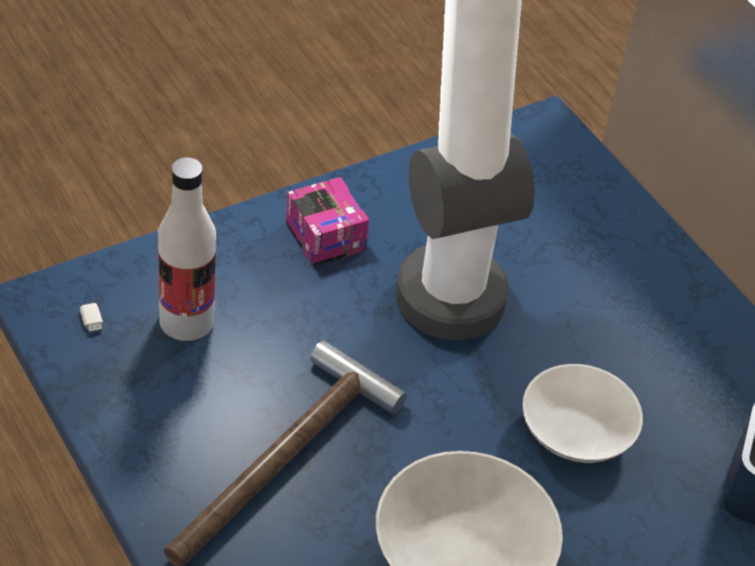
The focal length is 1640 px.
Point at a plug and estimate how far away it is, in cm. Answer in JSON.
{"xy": [92, 317], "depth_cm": 178.3}
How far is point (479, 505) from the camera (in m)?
1.660
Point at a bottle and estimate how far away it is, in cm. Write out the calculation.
Pixel: (187, 258)
Opposite edges: (159, 249), (215, 249)
Apparent span = 215 - 159 = 56 px
True span: about 5.8 cm
Depth = focal length * true span / apparent span = 1640 * 5.8 / 56 = 169.9 cm
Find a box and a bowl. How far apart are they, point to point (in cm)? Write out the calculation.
Box: at (327, 221), depth: about 185.3 cm
Bowl: at (582, 412), depth: about 175.9 cm
Offset across the image: about 34.8 cm
Depth offset = 185.3 - 175.9 = 9.4 cm
Distance = sqrt(offset across the image^2 + depth offset^2) = sqrt(34.8^2 + 9.4^2) = 36.0 cm
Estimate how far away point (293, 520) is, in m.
1.639
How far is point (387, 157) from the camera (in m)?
2.010
